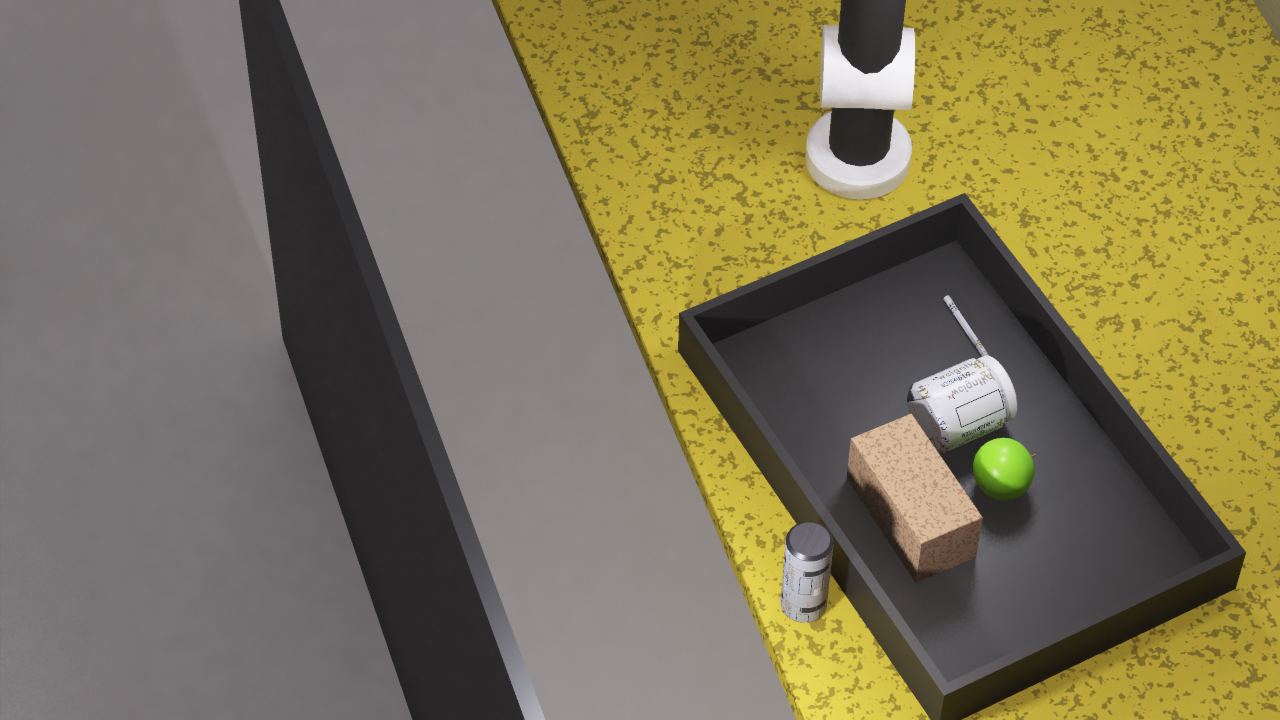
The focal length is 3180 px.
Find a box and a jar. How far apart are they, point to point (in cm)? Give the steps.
Box: at (914, 498), depth ~ 361.4 cm
Jar: at (963, 402), depth ~ 369.6 cm
Offset across the image ~ 12.6 cm
Depth offset = 369.6 - 361.4 = 8.2 cm
Distance = sqrt(offset across the image**2 + depth offset**2) = sqrt(12.6**2 + 8.2**2) = 15.0 cm
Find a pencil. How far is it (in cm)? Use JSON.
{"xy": [965, 326], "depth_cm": 385.9}
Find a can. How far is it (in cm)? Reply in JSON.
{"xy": [806, 571], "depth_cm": 352.4}
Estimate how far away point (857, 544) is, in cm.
367.4
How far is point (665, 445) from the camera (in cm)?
460.6
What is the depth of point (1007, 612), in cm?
362.0
